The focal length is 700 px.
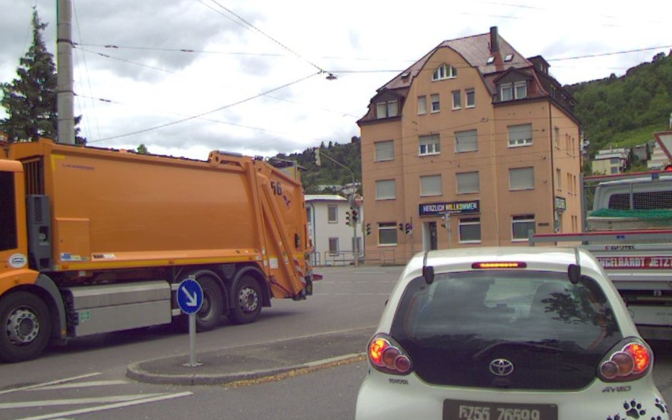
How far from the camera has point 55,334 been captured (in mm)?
10314

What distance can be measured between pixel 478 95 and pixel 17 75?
3605cm

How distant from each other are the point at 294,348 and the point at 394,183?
50416mm

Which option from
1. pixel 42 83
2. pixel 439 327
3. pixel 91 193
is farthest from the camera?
pixel 42 83

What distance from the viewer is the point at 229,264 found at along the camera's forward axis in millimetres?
13810

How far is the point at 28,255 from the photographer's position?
10.0 meters

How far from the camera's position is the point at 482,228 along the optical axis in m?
55.5

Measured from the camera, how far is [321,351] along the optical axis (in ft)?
29.0

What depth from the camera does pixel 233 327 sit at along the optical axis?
41.0 feet

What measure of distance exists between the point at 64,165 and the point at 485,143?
47.7m

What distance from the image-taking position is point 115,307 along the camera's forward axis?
11230 mm

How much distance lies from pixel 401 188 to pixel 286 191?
1705 inches

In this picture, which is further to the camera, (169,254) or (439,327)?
(169,254)

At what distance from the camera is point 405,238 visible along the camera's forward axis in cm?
5831

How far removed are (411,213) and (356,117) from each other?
9381mm

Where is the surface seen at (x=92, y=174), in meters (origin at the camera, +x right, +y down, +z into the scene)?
(-3.96, -0.55, 11.10)

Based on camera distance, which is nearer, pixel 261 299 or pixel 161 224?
pixel 161 224

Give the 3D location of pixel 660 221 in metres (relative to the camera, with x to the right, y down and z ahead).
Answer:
(4.41, 0.16, 9.97)

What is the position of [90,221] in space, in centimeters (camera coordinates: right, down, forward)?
(-393, 17, 1094)

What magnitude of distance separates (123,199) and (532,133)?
46.7m

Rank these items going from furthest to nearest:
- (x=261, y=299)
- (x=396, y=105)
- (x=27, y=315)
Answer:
1. (x=396, y=105)
2. (x=261, y=299)
3. (x=27, y=315)

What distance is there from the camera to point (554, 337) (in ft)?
11.8

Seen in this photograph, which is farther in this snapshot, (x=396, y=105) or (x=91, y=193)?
(x=396, y=105)
